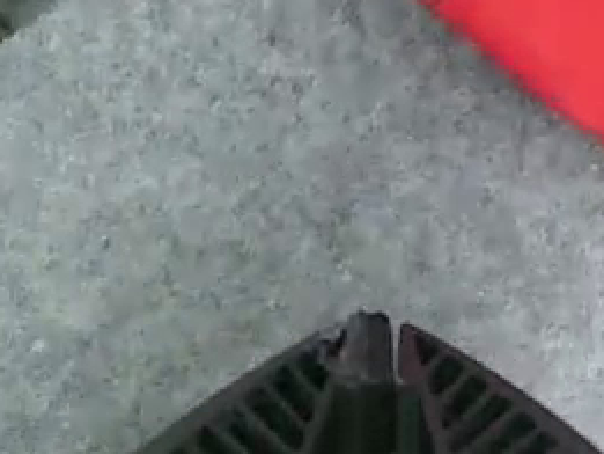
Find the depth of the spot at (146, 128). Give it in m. 0.245 m
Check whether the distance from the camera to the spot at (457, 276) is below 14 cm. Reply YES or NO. NO
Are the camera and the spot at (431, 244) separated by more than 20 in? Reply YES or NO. NO
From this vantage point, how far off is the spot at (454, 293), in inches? 10.0 in
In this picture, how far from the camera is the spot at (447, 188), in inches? 9.9 in
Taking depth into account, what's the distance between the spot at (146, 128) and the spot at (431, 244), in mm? 72 mm
